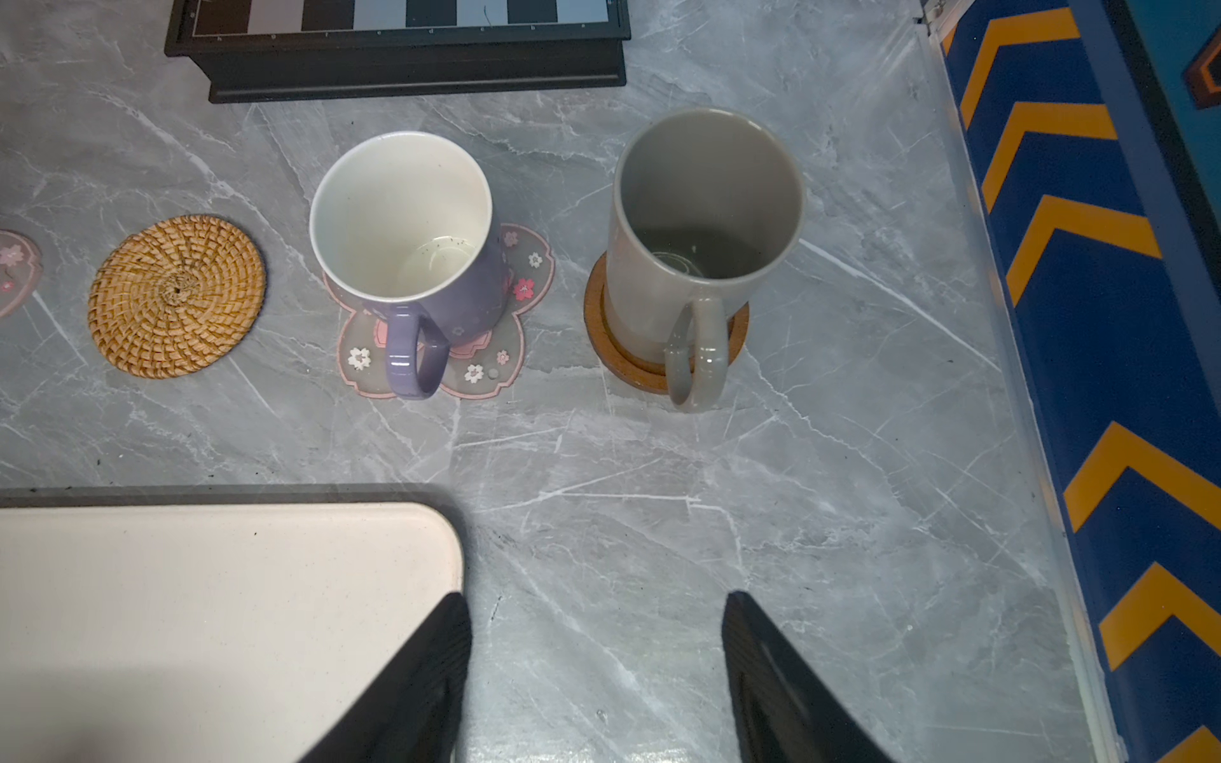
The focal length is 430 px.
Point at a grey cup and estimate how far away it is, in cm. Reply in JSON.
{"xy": [710, 189], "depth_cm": 22.4}
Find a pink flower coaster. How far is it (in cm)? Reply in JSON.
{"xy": [485, 364], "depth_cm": 28.0}
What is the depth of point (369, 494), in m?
0.26
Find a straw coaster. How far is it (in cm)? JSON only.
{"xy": [175, 295], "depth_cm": 28.0}
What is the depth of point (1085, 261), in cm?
30.5
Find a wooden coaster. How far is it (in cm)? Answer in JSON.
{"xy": [638, 372], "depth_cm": 27.4}
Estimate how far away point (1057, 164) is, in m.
0.32
